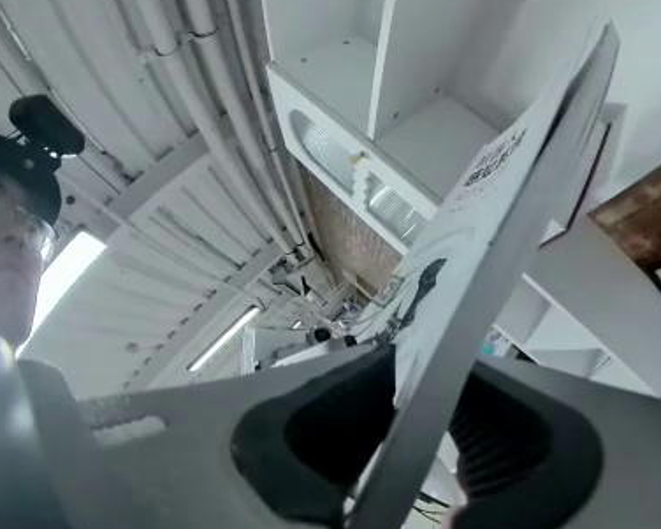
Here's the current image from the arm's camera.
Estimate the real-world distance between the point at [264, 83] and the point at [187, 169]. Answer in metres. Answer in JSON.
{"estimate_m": 0.7}
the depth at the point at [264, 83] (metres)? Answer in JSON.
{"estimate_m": 1.3}
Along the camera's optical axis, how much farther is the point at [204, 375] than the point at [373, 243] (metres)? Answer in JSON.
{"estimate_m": 2.7}
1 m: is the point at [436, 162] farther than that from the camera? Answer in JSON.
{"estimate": false}
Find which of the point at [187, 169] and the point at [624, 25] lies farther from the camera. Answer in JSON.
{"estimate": "point at [187, 169]"}
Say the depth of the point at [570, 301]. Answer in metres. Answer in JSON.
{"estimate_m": 0.3}
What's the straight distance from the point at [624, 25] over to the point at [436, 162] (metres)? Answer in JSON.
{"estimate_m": 0.4}
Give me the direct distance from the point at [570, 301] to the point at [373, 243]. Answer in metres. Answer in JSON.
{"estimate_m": 1.6}
